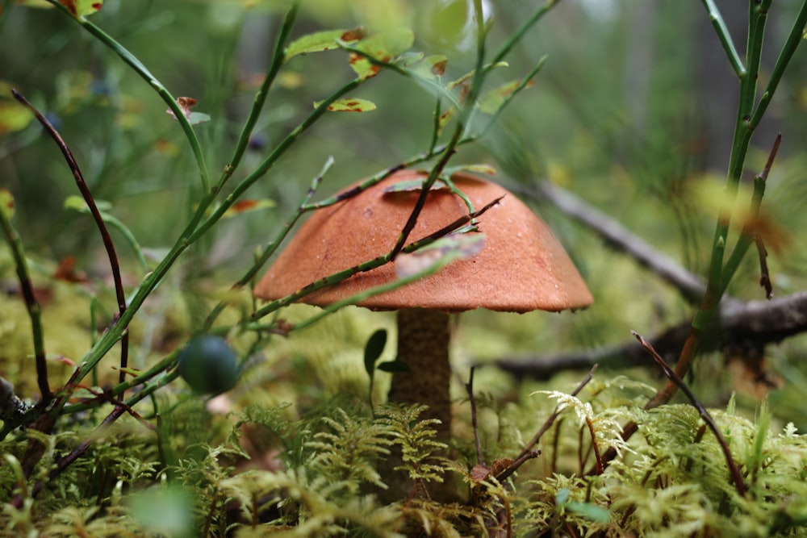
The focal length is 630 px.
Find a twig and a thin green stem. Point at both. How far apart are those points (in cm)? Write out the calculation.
Twig: at (98, 223), depth ≈ 12.0 cm
Thin green stem: at (372, 264), depth ≈ 11.9 cm
Gap in the image plane ≈ 5.3 cm
Depth gap = 12.0 − 11.9 = 0.1 cm
Distance = √(gap in the image plane² + depth gap²) = √(5.3² + 0.1²) = 5.3 cm
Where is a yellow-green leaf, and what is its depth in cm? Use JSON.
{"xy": [322, 41], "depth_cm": 10.8}
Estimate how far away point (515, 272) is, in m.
0.135
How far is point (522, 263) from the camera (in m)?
0.137
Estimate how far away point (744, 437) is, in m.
0.124
